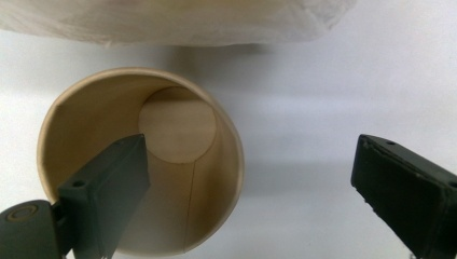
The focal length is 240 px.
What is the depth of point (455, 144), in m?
0.176
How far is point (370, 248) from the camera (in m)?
0.195
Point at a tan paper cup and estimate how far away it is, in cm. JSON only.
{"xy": [127, 101], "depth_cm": 12.9}
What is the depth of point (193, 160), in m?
0.162
